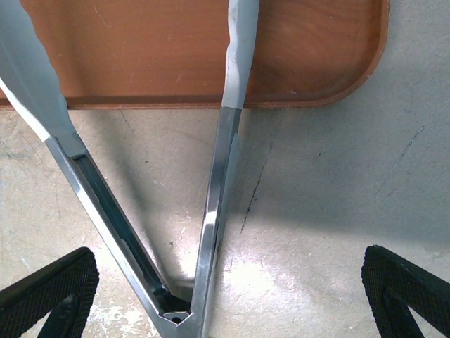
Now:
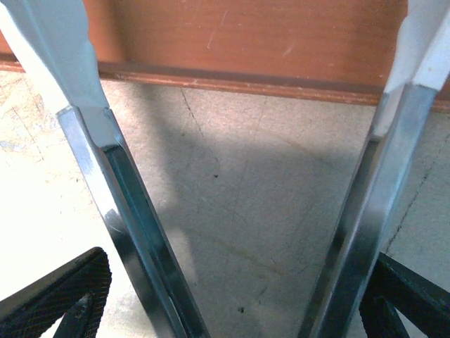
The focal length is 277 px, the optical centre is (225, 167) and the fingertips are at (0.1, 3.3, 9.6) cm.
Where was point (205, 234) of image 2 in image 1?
[144, 198]
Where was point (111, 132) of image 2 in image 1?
[79, 147]
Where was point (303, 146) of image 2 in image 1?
[196, 136]
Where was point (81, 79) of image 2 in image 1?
[57, 117]
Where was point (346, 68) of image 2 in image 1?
[214, 86]
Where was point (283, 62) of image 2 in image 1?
[176, 86]
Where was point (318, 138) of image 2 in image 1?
[204, 130]
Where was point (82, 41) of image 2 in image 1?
[56, 94]
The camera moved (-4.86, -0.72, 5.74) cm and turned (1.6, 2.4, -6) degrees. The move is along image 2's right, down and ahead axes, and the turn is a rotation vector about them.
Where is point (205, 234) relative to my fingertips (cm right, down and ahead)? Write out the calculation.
In image 1: (144, 198)
Lens distortion: small
Without the rotation = (144, 198) rotated by (-1.6, -2.4, 6) degrees = (128, 197)
Disparity in x = 128 - 205 = -77 px
Pixels from centre = 128 - 225 = -97 px
Depth = (focal length × move right - pixels from centre × move ahead) / disparity = (277 × (-4.86) - (-97) × 5.74) / (-77) = (-1346.22 - (-556.78)) / (-77) = -789.44 / (-77) = 10.3 cm
Right of the camera = (x - centre x) × depth / focal length = (205 - 225) × 10.3 / 277 = -0.7 cm
Down from the camera = (y - centre y) × depth / focal length = (234 - 167) × 10.3 / 277 = 2.5 cm
Offset = (right, down, depth) - fingertips = (-0.7, 2.5, 10.3) - (0.1, 3.3, 9.6) = (-0.8, -0.8, 0.7) cm
Between the fingers? maybe
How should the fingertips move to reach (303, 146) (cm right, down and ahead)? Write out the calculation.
In image 1: (196, 136)
Lens distortion: small
Without the rotation = (196, 136) rotated by (-1.6, -2.4, 6) degrees = (187, 140)
Disparity in x = 187 - 303 = -116 px
Pixels from centre = 187 - 225 = -38 px
Depth = (focal length × move right - pixels from centre × move ahead) / disparity = (277 × (-4.86) - (-38) × 5.74) / (-116) = (-1346.22 - (-218.12)) / (-116) = -1128.1 / (-116) = 9.7 cm
Right of the camera = (x - centre x) × depth / focal length = (303 - 225) × 9.7 / 277 = 2.7 cm
Down from the camera = (y - centre y) × depth / focal length = (146 - 167) × 9.7 / 277 = -0.7 cm
Offset = (right, down, depth) - fingertips = (2.7, -0.7, 9.7) - (0.1, 3.3, 9.6) = (2.6, -4.0, 0.1) cm
Between the fingers? no
